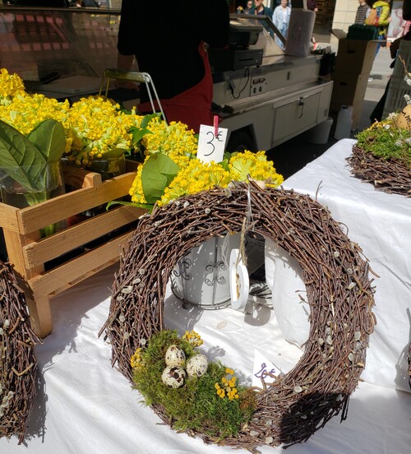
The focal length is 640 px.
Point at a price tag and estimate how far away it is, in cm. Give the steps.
Location: (211, 143)
Opposite edges: (210, 161), (214, 126)
Size in pixels = sqrt((214 - 210)**2 + (161 - 126)**2) = 35 px
True size ~ 5.7 cm
Depth = focal length * true size / size in pixels = 640 * 5.7 / 35 = 104.2 cm
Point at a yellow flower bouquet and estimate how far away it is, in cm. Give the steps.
Location: (187, 169)
Opposite edges: (138, 166), (281, 176)
Size in pixels = sqrt((281 - 138)**2 + (176 - 166)**2) = 143 px
True size ~ 21.9 cm
Depth = focal length * true size / size in pixels = 640 * 21.9 / 143 = 98.0 cm
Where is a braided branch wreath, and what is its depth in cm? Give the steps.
Location: (321, 283)
Opposite edges: (144, 216), (358, 374)
Size in pixels = sqrt((358 - 144)**2 + (374 - 216)**2) = 266 px
True size ~ 35.1 cm
Depth = focal length * true size / size in pixels = 640 * 35.1 / 266 = 84.5 cm
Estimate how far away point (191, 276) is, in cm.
102.6
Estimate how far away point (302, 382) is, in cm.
82.7
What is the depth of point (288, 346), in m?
0.98
